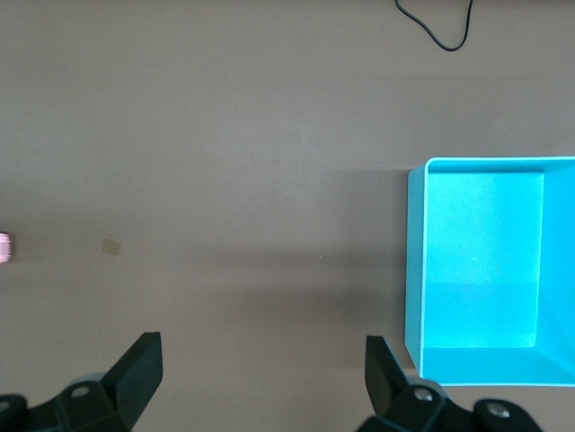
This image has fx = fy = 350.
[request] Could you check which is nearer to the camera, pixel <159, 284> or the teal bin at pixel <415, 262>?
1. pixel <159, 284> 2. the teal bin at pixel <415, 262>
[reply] 2
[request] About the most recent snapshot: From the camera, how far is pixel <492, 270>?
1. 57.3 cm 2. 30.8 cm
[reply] 1
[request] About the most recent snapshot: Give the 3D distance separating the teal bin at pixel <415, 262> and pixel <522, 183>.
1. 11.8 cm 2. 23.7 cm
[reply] 2
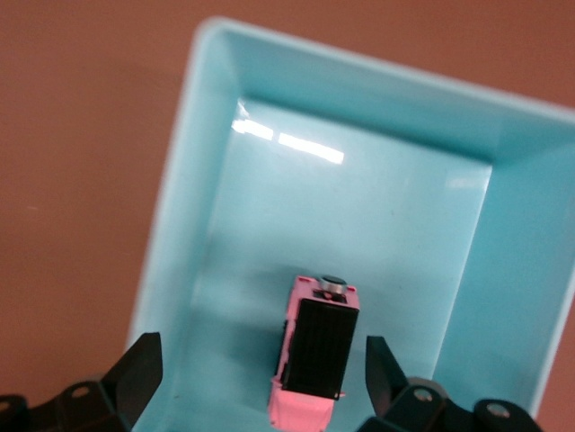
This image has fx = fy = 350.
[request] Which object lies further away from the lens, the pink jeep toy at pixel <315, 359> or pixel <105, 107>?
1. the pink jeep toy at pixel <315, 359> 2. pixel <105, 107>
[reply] 2
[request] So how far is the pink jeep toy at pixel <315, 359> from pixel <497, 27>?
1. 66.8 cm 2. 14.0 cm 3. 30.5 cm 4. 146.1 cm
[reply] 3
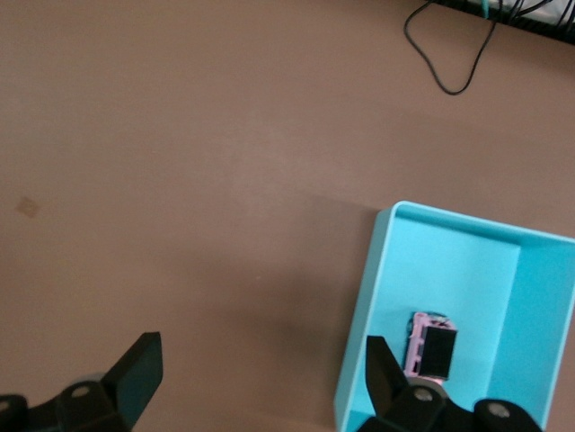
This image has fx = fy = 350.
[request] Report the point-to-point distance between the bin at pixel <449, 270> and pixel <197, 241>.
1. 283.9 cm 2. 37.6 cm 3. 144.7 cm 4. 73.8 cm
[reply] 2
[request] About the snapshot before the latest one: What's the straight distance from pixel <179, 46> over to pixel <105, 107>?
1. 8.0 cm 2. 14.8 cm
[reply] 1
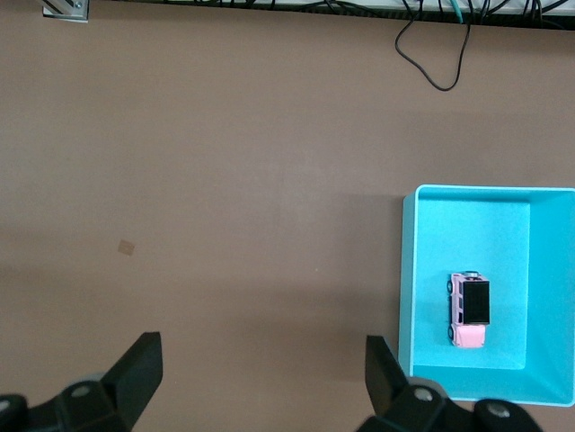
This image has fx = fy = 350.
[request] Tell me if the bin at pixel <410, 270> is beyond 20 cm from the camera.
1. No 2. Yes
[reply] 2
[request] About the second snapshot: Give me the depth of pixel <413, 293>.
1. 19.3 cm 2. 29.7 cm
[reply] 2
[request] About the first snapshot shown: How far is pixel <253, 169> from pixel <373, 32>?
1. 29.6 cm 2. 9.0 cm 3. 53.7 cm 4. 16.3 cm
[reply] 1
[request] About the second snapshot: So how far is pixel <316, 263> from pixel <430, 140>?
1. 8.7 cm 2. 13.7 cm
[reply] 2
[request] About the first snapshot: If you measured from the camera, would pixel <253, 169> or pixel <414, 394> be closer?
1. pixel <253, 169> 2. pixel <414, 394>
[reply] 2
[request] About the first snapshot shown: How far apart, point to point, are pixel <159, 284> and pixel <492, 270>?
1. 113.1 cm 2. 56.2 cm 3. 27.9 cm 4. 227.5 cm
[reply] 2
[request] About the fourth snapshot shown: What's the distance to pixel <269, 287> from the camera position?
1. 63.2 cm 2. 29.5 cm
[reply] 1
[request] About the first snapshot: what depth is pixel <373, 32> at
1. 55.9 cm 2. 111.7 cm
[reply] 1
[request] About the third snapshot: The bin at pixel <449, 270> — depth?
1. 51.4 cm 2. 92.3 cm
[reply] 1
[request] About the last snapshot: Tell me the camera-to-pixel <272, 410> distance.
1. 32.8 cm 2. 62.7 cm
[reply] 2
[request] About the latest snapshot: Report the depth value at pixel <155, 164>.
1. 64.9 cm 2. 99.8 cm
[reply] 1
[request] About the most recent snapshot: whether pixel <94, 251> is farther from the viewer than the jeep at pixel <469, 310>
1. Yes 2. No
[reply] 1
